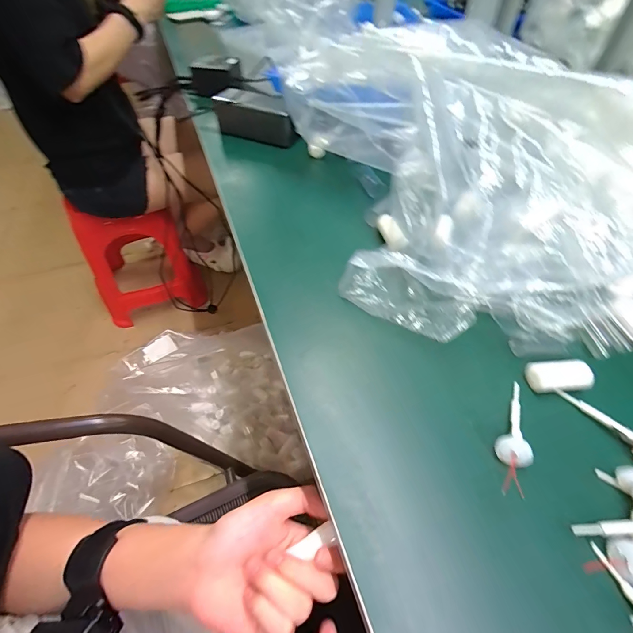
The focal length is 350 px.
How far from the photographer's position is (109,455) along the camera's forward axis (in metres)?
0.86

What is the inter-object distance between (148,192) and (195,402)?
55.6 cm

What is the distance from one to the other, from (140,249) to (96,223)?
1.768 feet

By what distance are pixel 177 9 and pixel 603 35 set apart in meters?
1.16

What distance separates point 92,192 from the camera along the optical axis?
2.858 feet

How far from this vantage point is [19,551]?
0.989 ft

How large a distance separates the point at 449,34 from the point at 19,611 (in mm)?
720

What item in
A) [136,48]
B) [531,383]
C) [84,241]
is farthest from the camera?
[136,48]

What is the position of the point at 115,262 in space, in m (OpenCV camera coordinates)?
(-0.769, -0.205, 1.345)

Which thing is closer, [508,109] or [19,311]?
[508,109]

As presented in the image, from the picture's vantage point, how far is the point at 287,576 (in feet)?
0.75

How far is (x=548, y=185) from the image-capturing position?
0.28 meters

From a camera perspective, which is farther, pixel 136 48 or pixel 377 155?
pixel 136 48

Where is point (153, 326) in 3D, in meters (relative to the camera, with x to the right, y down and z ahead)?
(-0.598, 0.035, 1.291)

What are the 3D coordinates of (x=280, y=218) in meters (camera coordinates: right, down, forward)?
(-0.054, -0.150, 0.538)

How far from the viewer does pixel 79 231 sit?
97.0 centimetres

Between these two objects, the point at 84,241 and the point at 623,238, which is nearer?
the point at 623,238

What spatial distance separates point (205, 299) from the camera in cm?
129.6

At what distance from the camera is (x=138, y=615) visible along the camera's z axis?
33.4 centimetres

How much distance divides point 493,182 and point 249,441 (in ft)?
2.05

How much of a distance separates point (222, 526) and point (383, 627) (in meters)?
0.13

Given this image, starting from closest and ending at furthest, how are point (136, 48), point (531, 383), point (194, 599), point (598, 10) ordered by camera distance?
point (194, 599)
point (531, 383)
point (598, 10)
point (136, 48)

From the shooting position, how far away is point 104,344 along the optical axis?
48.10 inches
